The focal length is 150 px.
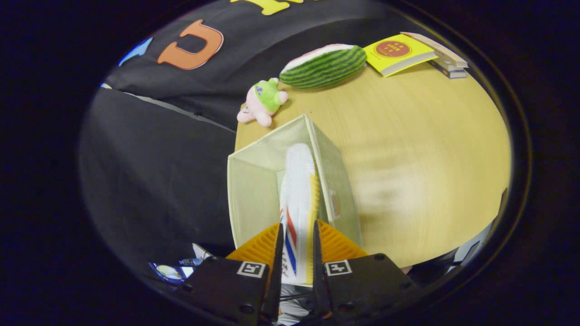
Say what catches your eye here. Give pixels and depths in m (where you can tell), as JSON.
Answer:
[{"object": "wooden table", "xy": [421, 149]}, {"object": "open pale storage box", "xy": [253, 181], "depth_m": 0.334}, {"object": "white shoe", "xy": [297, 199]}, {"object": "watermelon-slice toy", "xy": [324, 65], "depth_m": 0.307}, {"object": "yellow book", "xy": [398, 53]}]

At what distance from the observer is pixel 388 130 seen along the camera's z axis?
28.9cm

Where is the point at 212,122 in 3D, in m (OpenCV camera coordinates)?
(-0.537, -0.314, 0.811)

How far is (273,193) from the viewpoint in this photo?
37.6 centimetres

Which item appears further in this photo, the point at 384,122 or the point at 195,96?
the point at 195,96

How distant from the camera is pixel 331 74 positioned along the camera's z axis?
13.26 inches

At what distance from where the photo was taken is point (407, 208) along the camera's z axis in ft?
0.718

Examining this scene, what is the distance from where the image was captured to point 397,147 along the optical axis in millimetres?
267

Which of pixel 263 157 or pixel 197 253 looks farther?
pixel 197 253

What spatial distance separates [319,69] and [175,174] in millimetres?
914

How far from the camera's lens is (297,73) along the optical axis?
0.345 m

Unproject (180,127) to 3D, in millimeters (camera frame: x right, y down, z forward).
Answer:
(-675, -250, 640)

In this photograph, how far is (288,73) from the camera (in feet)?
1.169

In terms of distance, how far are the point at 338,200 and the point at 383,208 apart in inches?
5.76

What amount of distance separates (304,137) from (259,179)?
17.1 centimetres

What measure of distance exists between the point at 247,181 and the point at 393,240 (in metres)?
0.360

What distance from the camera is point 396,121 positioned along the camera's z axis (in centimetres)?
28.0

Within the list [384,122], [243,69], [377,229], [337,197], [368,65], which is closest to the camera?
[337,197]
